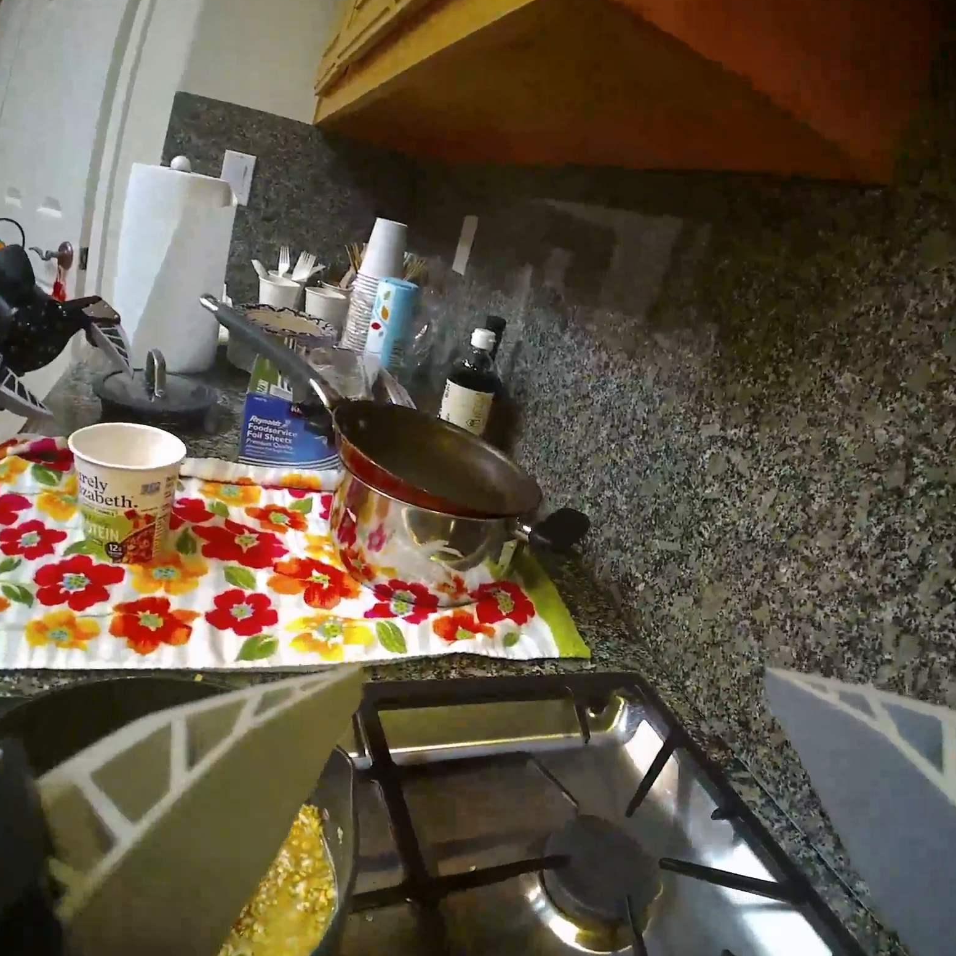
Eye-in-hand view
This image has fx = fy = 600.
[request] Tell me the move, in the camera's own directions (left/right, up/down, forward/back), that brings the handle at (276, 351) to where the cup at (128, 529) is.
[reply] left: 68 mm / down: 172 mm / back: 118 mm
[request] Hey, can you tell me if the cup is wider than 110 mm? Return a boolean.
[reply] false
